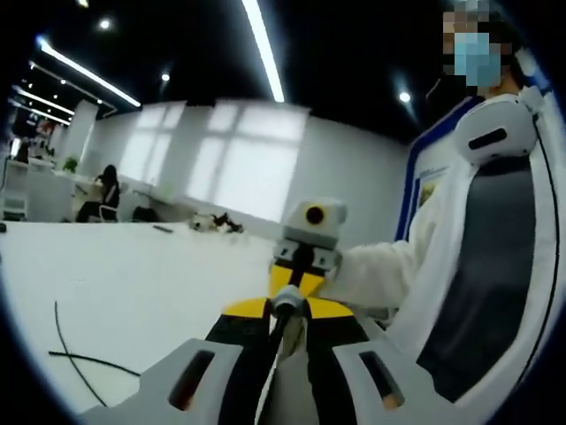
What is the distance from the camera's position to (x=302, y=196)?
2545mm

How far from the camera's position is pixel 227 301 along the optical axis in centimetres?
60.0

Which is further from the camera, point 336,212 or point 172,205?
point 172,205

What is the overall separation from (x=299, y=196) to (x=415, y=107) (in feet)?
7.466

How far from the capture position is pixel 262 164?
8.530ft

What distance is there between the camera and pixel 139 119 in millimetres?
2828

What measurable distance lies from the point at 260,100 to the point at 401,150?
2.420m

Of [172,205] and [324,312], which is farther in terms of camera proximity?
[172,205]

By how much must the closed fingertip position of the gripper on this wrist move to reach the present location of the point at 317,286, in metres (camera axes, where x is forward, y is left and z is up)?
(0.056, -0.027, -0.012)

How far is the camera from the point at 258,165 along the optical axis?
2.603m

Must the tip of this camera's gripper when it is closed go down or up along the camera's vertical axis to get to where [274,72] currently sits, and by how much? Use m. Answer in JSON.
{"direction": "up", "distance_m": 1.665}

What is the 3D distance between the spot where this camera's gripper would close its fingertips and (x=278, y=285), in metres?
0.052

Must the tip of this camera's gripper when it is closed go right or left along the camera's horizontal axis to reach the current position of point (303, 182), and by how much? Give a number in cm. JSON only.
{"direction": "right", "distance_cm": 24.6}

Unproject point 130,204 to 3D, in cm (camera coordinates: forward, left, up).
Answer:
(135.8, 150.9, 9.4)

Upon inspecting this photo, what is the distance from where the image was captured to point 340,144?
2529mm

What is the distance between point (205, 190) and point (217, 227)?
45.19 inches

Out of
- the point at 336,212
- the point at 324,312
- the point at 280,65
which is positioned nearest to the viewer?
the point at 324,312

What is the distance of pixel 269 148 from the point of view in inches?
102.42

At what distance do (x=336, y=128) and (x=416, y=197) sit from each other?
151.2 cm

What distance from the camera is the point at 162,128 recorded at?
2758mm

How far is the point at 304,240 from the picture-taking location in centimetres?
25.7

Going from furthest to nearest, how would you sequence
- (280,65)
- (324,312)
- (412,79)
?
1. (280,65)
2. (412,79)
3. (324,312)

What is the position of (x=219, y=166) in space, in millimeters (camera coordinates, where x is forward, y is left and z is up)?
(2643, 994, 720)

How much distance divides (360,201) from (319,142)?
1.019m

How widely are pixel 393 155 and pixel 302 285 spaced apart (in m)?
2.984

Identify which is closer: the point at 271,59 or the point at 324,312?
the point at 324,312

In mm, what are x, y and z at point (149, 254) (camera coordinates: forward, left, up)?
(713, 653, -196)
